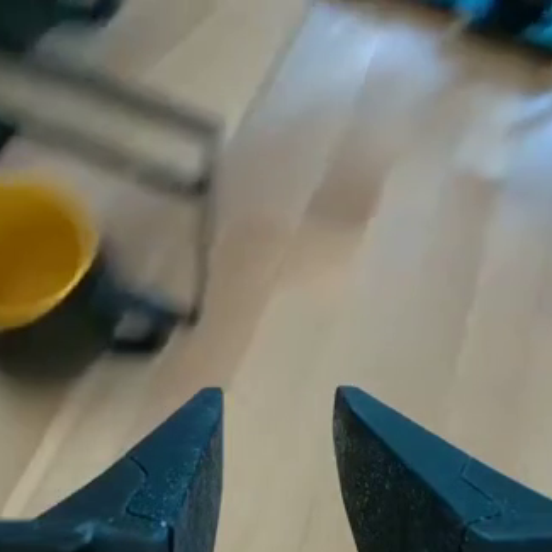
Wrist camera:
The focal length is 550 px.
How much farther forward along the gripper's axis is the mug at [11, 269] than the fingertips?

It's 0.215 m.

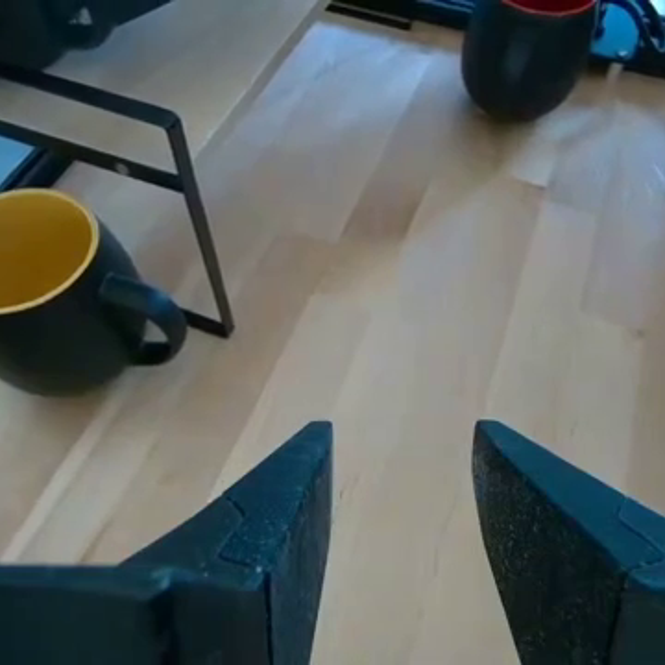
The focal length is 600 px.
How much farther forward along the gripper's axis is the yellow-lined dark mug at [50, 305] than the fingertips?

It's 0.195 m.

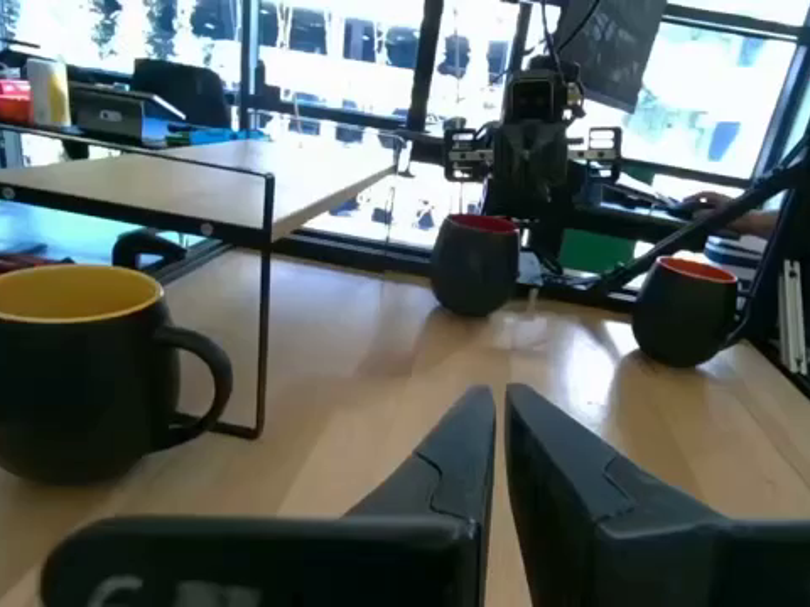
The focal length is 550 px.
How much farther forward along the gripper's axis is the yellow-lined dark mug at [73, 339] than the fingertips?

It's 0.146 m.

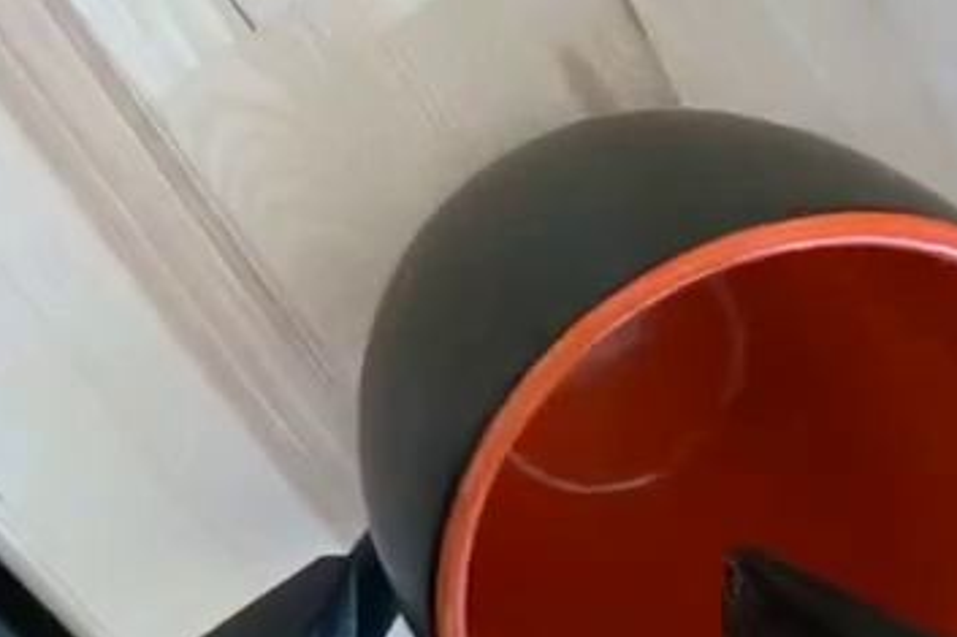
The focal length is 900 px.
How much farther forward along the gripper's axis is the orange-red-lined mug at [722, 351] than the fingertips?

It's 0.089 m.

